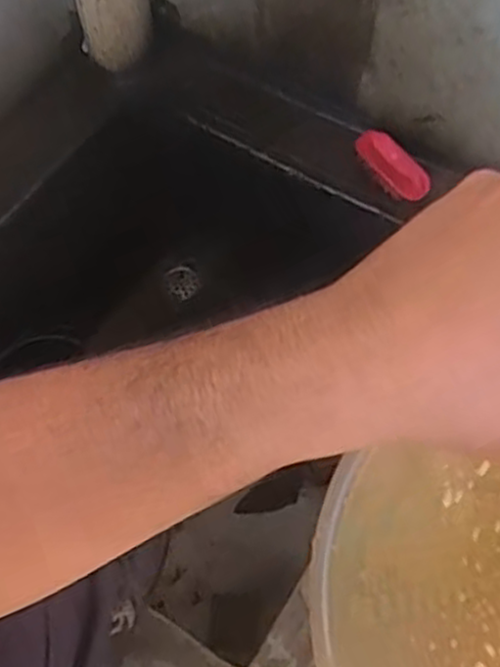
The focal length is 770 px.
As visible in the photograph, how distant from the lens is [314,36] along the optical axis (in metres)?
1.093

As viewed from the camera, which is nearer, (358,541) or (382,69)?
(358,541)

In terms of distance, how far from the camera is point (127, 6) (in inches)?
44.07

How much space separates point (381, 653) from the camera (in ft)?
1.016

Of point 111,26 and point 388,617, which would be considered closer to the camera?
point 388,617

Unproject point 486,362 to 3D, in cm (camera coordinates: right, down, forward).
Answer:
(6.8, 0.8, 22.6)

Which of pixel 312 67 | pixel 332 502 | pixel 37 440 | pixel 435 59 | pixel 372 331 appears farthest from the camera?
pixel 312 67

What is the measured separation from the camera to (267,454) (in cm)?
25.1

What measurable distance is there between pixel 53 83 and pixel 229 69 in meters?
0.284

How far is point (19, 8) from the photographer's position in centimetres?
111.9

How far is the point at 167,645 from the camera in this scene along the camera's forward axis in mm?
835

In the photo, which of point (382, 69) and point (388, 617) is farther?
point (382, 69)

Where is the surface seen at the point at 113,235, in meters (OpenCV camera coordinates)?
(-0.207, -0.149, 1.157)

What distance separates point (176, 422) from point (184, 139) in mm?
971

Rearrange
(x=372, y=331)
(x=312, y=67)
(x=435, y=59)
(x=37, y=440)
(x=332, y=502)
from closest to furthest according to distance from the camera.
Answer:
(x=372, y=331) < (x=37, y=440) < (x=332, y=502) < (x=435, y=59) < (x=312, y=67)

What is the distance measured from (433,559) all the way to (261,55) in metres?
0.959

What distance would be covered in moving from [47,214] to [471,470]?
0.898 meters

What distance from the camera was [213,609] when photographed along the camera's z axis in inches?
49.99

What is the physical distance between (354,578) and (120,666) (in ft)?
1.941

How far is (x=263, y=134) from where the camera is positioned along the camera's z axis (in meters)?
1.225

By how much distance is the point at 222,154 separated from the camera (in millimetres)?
1164

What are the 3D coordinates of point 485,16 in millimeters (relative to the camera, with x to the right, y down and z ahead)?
(286, -385, 920)

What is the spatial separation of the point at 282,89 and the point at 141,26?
238 mm
